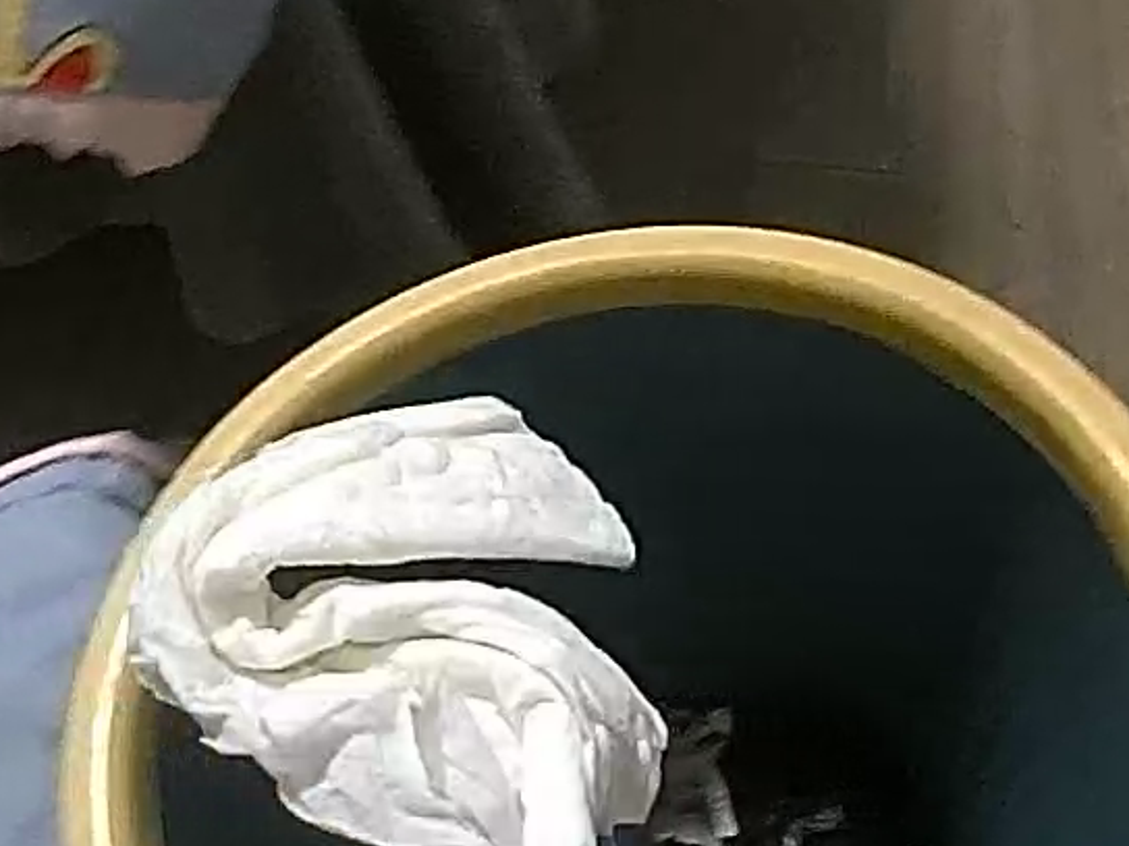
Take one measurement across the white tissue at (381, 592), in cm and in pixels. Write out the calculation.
Actual size ≈ 5.9 cm
Edge pixels: (227, 469), (648, 805)
Apparent size = √((648 − 227)² + (805 − 469)²) = 539 px
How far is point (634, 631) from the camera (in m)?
0.423
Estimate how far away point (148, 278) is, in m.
0.747
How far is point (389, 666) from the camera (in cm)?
12.5
